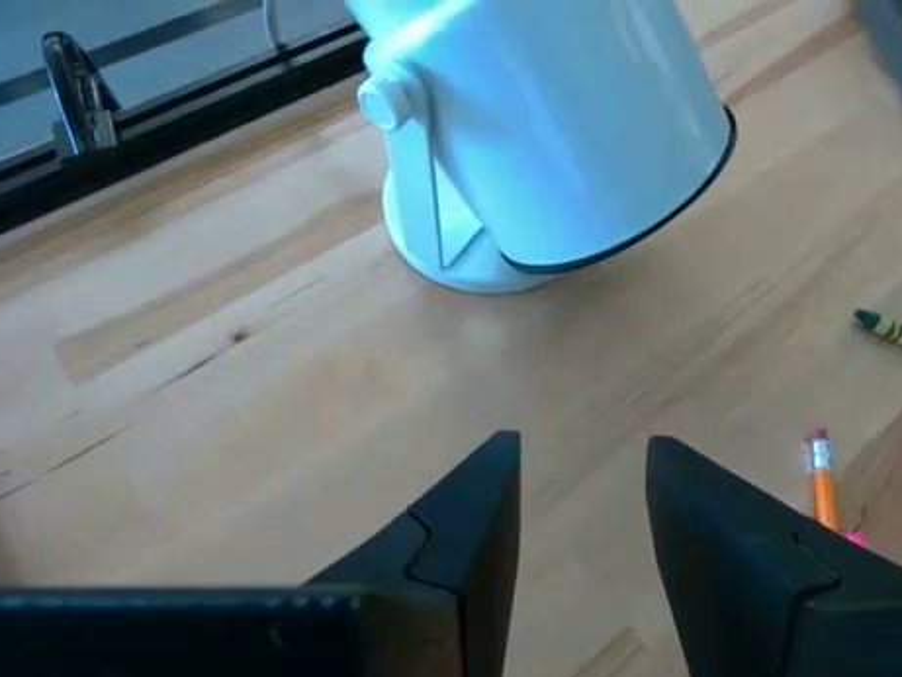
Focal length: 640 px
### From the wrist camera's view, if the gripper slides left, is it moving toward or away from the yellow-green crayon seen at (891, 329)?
away from

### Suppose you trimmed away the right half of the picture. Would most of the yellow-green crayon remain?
no

